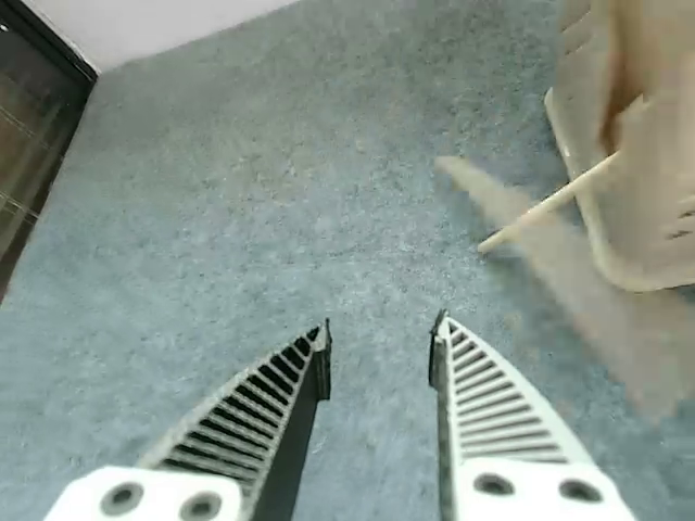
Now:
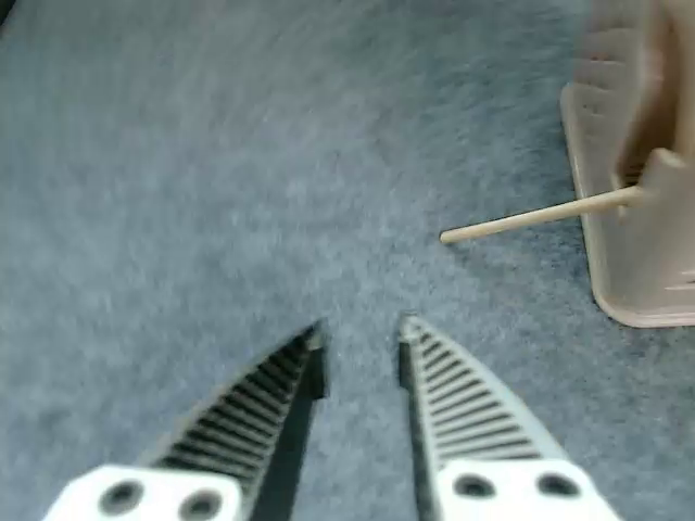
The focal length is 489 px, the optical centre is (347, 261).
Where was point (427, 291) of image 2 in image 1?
[448, 292]
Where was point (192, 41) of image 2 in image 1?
[225, 117]
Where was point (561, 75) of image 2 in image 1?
[543, 91]
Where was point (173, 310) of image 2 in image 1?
[228, 342]
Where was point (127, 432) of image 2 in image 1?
hidden
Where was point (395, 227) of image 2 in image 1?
[413, 242]
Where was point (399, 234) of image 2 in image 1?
[416, 248]
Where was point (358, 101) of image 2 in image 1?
[369, 142]
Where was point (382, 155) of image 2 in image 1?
[395, 183]
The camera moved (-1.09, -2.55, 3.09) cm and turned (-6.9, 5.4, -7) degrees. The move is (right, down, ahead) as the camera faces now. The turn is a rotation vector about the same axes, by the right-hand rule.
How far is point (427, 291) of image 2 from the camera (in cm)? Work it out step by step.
Same point in image 1: (448, 292)
Lens distortion: small
With the camera's turn undone = (448, 292) rotated by (6.9, -5.4, 7) degrees = (400, 242)
Shift in y = 242 - 291 = -49 px
Pixels from centre = 242 - 261 = -19 px
Depth = (focal length · move down - pixels from centre · move ahead) / shift = (489 · (-2.55) - (-19) · 3.09) / (-49) = (-1246.95 - (-58.71)) / (-49) = -1188.24 / (-49) = 24.2 cm
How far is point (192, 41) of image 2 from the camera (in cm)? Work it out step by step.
Same point in image 1: (225, 117)
Lens distortion: small
With the camera's turn undone = (225, 117) rotated by (6.9, -5.4, 7) degrees = (192, 27)
Shift in y = 27 - 41 = -14 px
Pixels from centre = 27 - 261 = -234 px
Depth = (focal length · move down - pixels from centre · move ahead) / shift = (489 · (-2.55) - (-234) · 3.09) / (-14) = (-1246.95 - (-723.06)) / (-14) = -523.89 / (-14) = 37.4 cm
